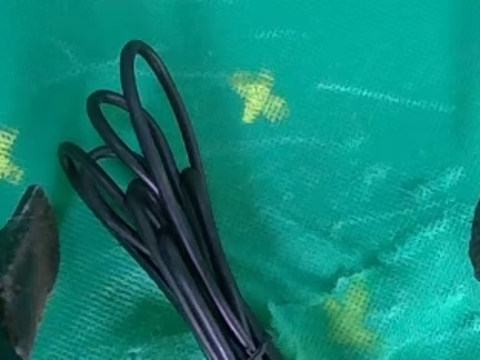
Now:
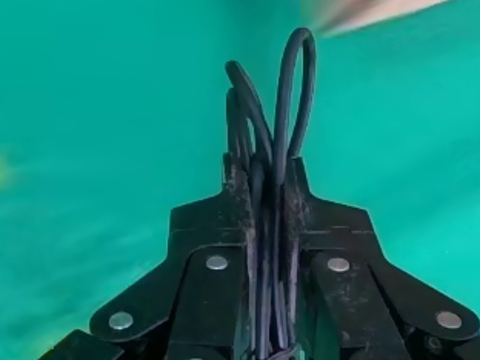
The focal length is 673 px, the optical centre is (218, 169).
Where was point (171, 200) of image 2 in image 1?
out of view
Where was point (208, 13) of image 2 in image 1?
out of view
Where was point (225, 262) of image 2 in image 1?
on the gripper
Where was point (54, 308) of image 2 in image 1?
[358, 256]
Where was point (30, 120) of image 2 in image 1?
[336, 28]
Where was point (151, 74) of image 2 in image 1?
out of view
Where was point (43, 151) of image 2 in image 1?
[351, 67]
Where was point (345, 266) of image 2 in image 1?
on the gripper
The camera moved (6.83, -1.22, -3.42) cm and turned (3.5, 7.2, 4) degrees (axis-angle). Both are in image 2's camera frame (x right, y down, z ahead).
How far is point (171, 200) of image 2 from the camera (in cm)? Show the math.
Same point in image 1: out of view, so can't triangulate
Estimated depth ≈ 22.9 cm
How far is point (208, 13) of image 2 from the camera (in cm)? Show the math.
Same point in image 1: out of view, so can't triangulate
Estimated depth ≈ 24.5 cm
